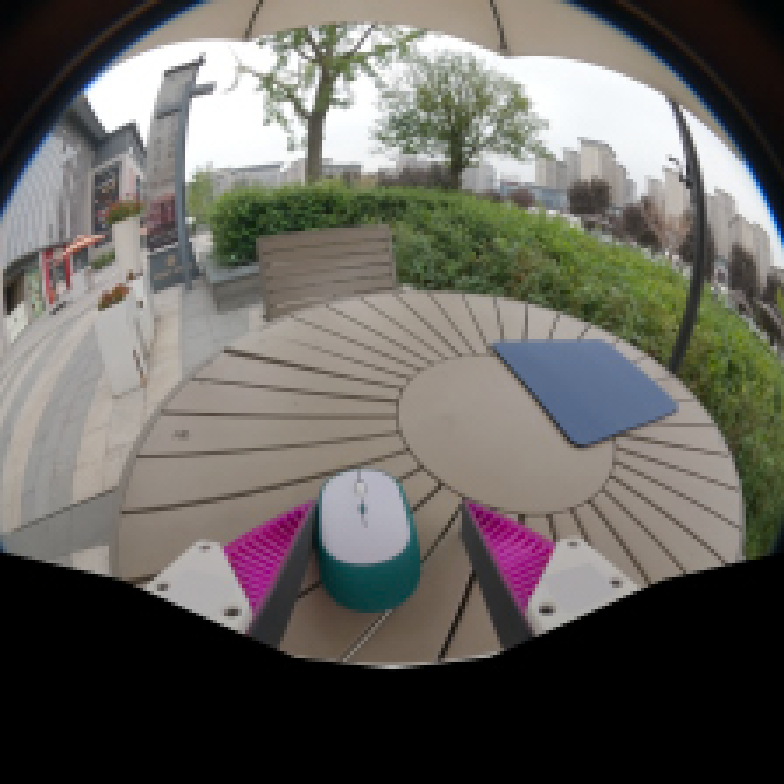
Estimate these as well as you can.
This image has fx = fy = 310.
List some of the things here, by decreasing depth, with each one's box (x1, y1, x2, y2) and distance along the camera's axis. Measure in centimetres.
white flower planter: [130, 276, 154, 354], 194.0 cm
brown wooden bench: [256, 224, 396, 318], 88.8 cm
blue mouse pad: [494, 340, 676, 448], 32.1 cm

